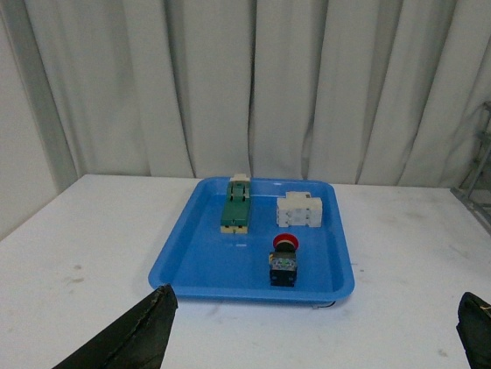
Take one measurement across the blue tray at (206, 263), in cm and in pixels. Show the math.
Real span ≈ 26.0 cm
Opposite edges: (169, 235), (345, 243)
Apparent span = √((345 − 169)² + (243 − 235)²) = 176 px
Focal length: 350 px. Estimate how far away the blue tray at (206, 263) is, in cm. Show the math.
Depth = focal length × real span ÷ apparent span = 350 × 26.0 ÷ 176 = 51.7 cm
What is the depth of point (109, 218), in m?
0.611
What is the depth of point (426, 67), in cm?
61.7
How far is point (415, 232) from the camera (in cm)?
60.1
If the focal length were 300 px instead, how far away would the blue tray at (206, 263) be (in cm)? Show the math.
Depth = focal length × real span ÷ apparent span = 300 × 26.0 ÷ 176 = 44.3 cm
